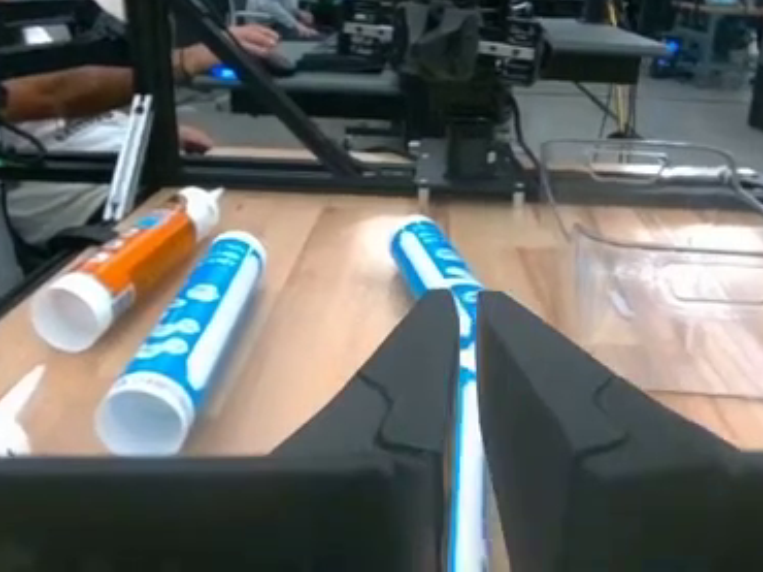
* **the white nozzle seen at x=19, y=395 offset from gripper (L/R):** 0.24 meters to the left.
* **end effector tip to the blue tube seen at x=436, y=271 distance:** 0.38 meters.
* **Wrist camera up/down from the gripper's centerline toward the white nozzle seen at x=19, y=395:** Down.
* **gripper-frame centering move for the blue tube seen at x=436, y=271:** 0.01 meters to the right, then 0.16 meters down.
